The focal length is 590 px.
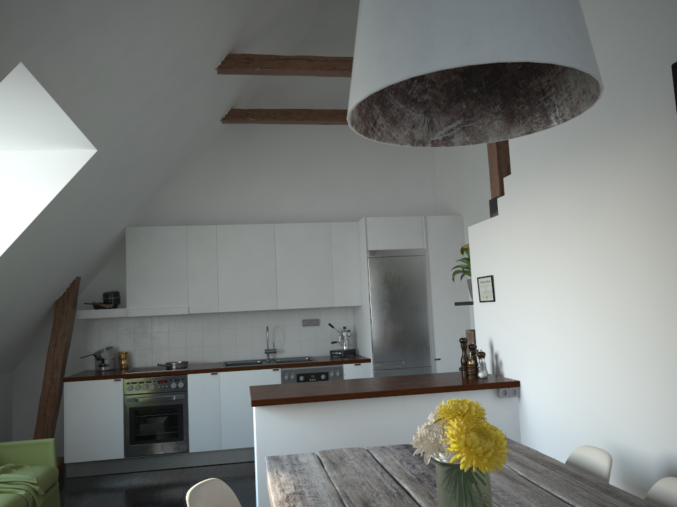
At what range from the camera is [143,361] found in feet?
20.5

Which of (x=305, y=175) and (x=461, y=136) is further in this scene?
(x=305, y=175)

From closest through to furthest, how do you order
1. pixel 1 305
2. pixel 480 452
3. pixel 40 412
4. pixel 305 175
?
pixel 480 452 < pixel 1 305 < pixel 40 412 < pixel 305 175

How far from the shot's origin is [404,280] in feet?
19.8

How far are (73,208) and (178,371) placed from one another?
1968 mm

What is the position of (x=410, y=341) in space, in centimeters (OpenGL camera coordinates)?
(73, -90, -597)

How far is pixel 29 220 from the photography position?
3.90 metres

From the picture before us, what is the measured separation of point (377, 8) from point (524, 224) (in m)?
2.36

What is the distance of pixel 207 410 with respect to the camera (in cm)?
560

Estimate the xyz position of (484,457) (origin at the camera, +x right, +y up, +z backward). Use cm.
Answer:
(37, -52, -149)

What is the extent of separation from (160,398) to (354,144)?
3521 millimetres

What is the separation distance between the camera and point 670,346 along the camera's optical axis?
2398mm

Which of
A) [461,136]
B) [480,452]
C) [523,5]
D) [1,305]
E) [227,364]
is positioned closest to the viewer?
[523,5]

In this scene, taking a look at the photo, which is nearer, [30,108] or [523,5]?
[523,5]

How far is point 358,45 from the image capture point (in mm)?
1591

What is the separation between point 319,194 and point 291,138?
0.73 metres

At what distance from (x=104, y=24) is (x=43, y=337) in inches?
165

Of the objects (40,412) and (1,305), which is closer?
(1,305)

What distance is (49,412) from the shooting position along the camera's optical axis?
216 inches

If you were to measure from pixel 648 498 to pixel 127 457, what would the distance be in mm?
4710

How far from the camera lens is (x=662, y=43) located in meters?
2.38

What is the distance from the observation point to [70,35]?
9.19 feet

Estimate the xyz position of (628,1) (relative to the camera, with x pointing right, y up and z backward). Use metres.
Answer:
(1.28, 1.11, -2.58)
